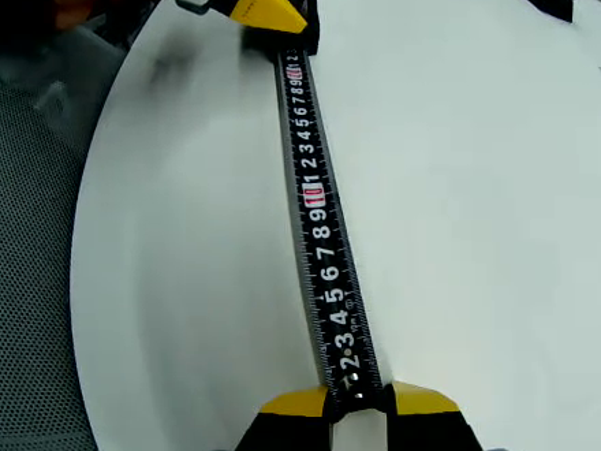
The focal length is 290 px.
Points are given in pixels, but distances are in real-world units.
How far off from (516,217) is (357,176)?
97 mm

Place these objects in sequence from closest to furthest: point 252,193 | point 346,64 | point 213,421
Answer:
point 213,421
point 252,193
point 346,64

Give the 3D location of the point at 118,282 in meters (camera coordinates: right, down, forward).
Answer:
(-0.120, 0.033, 0.159)

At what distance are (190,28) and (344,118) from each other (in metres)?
0.242

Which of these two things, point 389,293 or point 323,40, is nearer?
point 389,293

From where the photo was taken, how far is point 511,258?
126 millimetres

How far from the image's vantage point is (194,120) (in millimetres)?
193

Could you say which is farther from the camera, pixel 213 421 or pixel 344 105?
pixel 344 105

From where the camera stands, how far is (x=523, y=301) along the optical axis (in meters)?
0.117

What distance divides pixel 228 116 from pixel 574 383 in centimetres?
28.2

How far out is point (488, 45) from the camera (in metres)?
0.190

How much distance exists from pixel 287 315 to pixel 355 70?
0.171m

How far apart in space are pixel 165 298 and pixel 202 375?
47 mm

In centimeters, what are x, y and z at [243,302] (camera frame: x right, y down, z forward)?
(-2.9, 3.8, 14.2)

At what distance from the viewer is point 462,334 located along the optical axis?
0.388 ft

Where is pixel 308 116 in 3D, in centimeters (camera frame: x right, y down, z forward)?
(0.3, -6.3, 16.0)

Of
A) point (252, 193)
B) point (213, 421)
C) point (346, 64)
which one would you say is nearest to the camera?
point (213, 421)

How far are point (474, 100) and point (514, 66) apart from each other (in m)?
0.084

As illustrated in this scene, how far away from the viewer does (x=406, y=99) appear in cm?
17.2

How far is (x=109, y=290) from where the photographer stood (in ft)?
0.519

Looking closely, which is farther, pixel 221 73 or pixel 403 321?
pixel 221 73

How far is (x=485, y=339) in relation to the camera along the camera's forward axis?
0.377 feet

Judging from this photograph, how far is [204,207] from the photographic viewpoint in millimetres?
165
